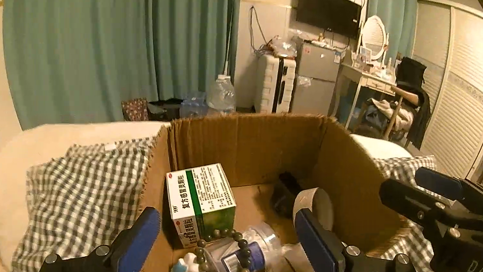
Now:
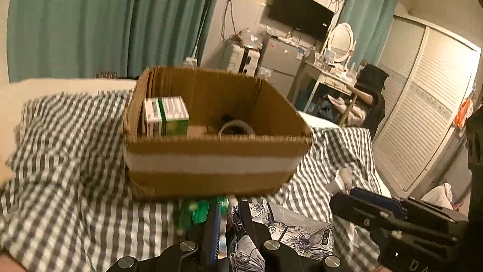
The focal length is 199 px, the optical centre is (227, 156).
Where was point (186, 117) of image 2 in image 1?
[231, 202]
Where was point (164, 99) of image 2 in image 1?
[195, 171]
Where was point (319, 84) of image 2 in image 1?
[361, 87]
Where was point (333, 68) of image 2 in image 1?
[372, 67]
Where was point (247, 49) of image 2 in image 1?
[281, 58]
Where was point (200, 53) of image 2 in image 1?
[233, 68]
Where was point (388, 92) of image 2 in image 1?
[428, 85]
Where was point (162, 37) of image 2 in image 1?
[188, 55]
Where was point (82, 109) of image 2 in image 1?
[95, 176]
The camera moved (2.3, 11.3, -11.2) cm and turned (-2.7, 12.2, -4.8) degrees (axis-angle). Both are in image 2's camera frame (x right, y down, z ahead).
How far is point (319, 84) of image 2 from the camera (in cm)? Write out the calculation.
Match in image 1: (361, 87)
Lens distortion: too large to triangulate
Estimated depth ≈ 182.5 cm
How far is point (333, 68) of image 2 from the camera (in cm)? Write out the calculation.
Match in image 1: (372, 67)
Lens distortion: too large to triangulate
Estimated depth ≈ 183.9 cm
